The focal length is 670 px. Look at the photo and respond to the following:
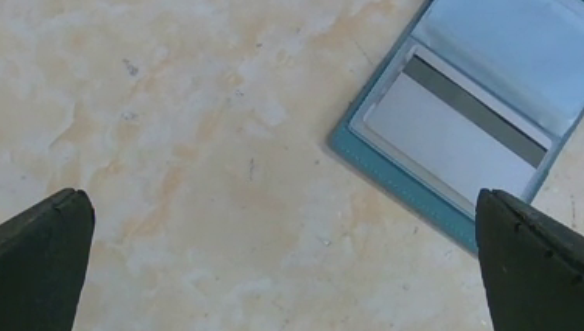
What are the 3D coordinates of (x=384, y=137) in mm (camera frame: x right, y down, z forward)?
(46, -14, 341)

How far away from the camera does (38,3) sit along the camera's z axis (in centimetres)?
34.6

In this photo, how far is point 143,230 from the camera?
0.334m

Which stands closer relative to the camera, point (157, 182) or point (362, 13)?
point (157, 182)

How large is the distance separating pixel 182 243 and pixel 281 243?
0.049m

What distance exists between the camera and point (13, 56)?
1.117 ft

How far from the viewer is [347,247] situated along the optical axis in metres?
0.342

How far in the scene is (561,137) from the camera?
0.353 meters

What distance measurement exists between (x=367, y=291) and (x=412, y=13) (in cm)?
15.0

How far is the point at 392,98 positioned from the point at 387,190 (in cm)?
4.7

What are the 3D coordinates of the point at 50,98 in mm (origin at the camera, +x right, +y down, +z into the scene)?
(-124, -34, 339)

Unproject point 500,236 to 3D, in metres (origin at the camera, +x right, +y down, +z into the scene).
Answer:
(0.041, 0.014, 0.135)

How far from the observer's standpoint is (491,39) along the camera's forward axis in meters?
0.355

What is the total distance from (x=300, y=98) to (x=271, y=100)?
0.051 ft

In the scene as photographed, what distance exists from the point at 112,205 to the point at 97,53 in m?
0.080

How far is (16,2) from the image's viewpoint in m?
0.345

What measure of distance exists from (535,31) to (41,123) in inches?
10.38

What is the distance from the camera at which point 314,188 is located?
1.132ft

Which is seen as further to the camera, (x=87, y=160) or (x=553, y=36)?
(x=553, y=36)

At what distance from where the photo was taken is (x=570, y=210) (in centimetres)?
35.5
